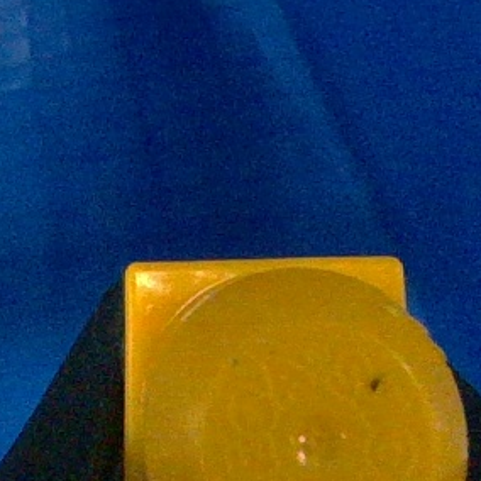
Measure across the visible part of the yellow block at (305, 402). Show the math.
Real size ≈ 3.3 cm
Edge pixels: (124, 402), (461, 402)
Size in the image = 461 - 124 = 337 px
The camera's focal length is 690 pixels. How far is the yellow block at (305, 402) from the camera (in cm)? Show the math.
Distance = focal length · real size / size in the image = 690 · 3.3 / 337 = 6.8 cm
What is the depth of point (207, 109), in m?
0.445
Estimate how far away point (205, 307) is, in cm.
6.8
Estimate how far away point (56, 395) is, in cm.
6.9
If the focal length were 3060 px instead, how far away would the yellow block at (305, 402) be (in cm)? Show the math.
Distance = focal length · real size / size in the image = 3060 · 3.3 / 337 = 30.0 cm
